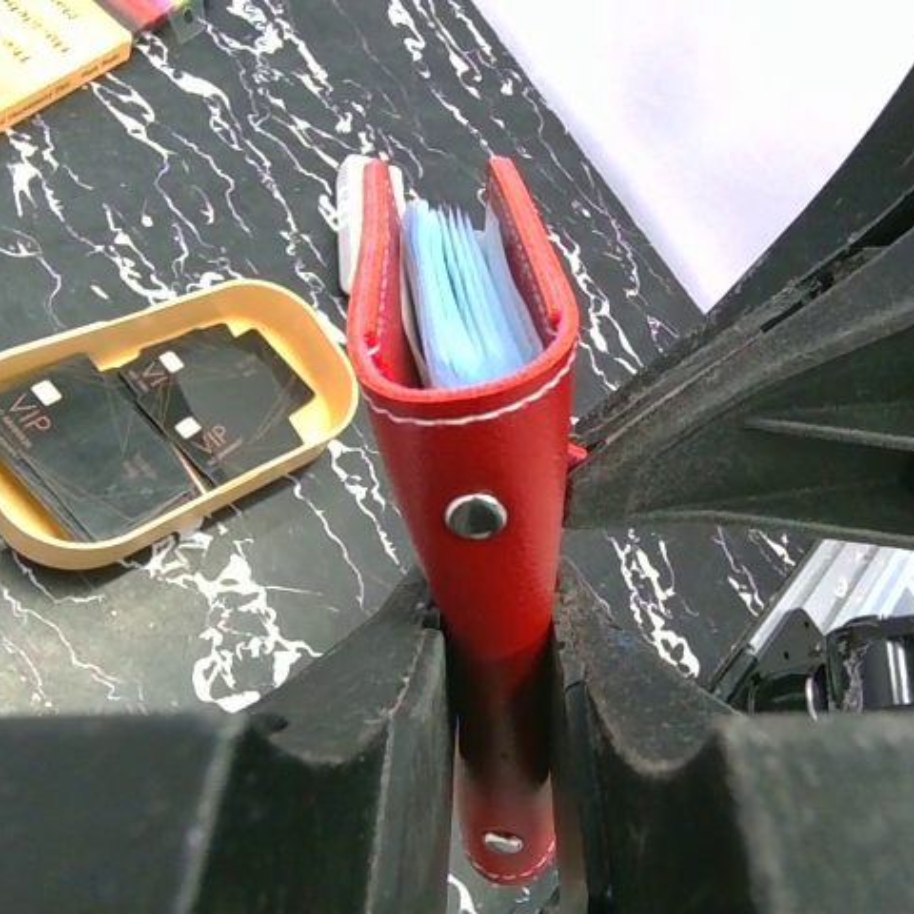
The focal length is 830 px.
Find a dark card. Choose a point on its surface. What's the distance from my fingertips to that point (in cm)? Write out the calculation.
Where the fingertips would meet: pixel (503, 563), depth ≈ 14.9 cm
Dark card: pixel (113, 475), depth ≈ 38.6 cm
Forward = object depth - fingertip depth = 38.6 - 14.9 = 23.7 cm
Right of the fingertips ≈ -18.7 cm
Down from the fingertips ≈ -1.3 cm
Straight-line distance = sqrt(forward^2 + right^2 + down^2) = sqrt(23.7^2 + (-18.7)^2 + (-1.3)^2) = 30.2 cm
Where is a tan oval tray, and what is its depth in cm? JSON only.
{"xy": [254, 305], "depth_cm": 46.6}
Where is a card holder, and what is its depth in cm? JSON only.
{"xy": [473, 438], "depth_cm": 8.6}
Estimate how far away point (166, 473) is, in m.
0.400
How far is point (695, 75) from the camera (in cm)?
69.7
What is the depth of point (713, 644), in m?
0.591
